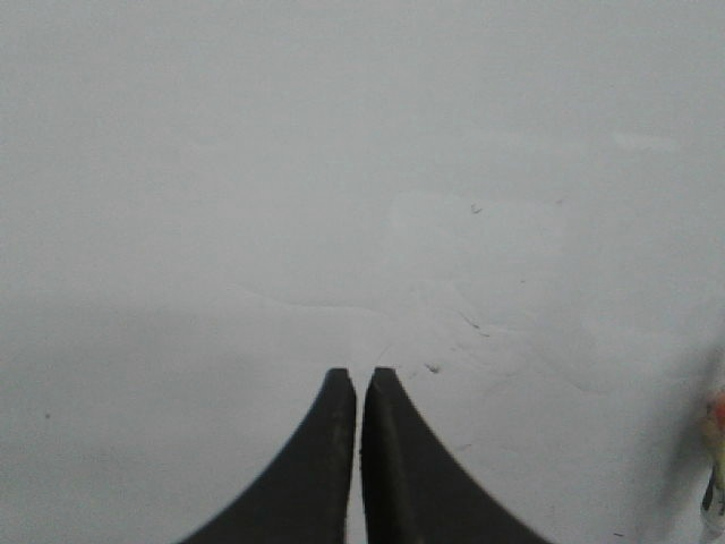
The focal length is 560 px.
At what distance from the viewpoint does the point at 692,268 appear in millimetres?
220

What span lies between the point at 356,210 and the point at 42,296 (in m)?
0.12

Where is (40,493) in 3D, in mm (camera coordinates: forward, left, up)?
(255, 146, -110)

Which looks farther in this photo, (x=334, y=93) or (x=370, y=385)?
(x=334, y=93)

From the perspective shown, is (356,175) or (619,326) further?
(619,326)

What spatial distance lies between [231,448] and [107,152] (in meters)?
0.14

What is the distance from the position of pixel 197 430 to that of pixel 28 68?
15.4 cm

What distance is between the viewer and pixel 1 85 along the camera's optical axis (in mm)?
182

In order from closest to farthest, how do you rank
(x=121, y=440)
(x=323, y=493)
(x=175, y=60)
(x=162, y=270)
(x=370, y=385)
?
(x=323, y=493) < (x=370, y=385) < (x=175, y=60) < (x=162, y=270) < (x=121, y=440)

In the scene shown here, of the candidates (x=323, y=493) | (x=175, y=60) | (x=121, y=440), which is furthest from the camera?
(x=121, y=440)

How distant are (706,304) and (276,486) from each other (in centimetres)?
21.5

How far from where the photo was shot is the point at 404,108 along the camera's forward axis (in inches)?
7.50

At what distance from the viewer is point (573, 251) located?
0.704 ft

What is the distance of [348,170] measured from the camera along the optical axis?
0.650ft

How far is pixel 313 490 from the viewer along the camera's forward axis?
2.80 inches

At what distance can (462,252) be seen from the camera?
0.700 feet

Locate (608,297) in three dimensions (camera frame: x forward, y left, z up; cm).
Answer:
(22.4, -9.8, -1.9)

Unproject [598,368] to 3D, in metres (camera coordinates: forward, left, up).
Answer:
(0.238, -0.100, -0.050)

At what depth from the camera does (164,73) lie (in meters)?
0.18

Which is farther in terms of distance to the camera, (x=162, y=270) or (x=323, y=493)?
(x=162, y=270)

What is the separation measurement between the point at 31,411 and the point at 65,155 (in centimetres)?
11.5

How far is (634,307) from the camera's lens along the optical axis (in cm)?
22.6

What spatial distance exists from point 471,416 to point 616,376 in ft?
0.21
